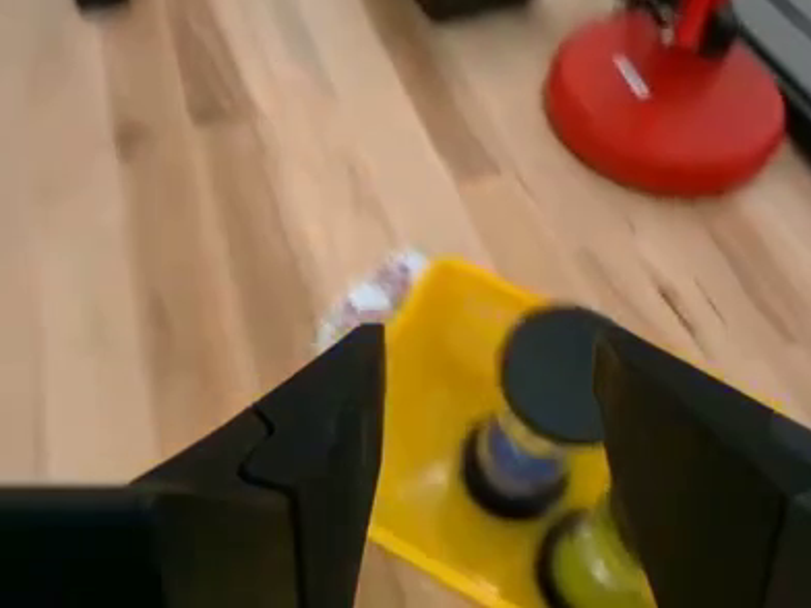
- In the wrist camera, up or down from the end effector centerline, how far is the yellow tray near <470, 546>?
- Down 15.3 centimetres
